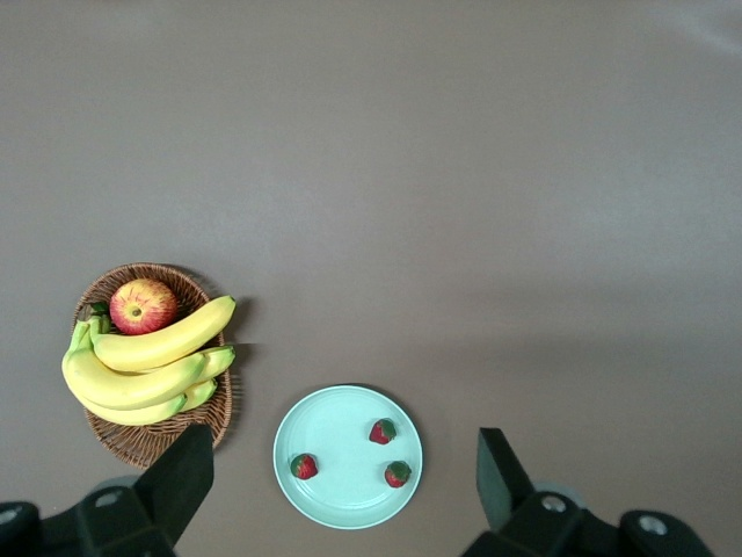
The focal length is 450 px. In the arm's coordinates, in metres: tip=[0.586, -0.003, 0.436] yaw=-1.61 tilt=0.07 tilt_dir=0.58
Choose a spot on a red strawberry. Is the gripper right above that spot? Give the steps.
Red strawberry: pixel (383, 434)
Where the gripper would land: (381, 320)
Gap right in the image ≈ 0.000 m
Gap up in the image ≈ -0.148 m
Image right, in the arm's axes = (cos(yaw), sin(yaw)) = (cos(-1.61), sin(-1.61)) = (-0.039, -0.999)
Image up, in the arm's axes = (-sin(yaw), cos(yaw)) = (0.999, -0.039)
Move = gap right × image right + gap up × image up = 0.000 × (-0.039, -0.999) + (-0.148) × (0.999, -0.039) = (-0.148, 0.006) m
Goal = tip + move = (0.586, -0.003) + (-0.148, 0.006) = (0.438, 0.003) m
Length of the move = √((-0.148)² + 0.006²) = 0.148 m
Lined up (within 0.02 m)? 0.148 ≥ 0.02, so no
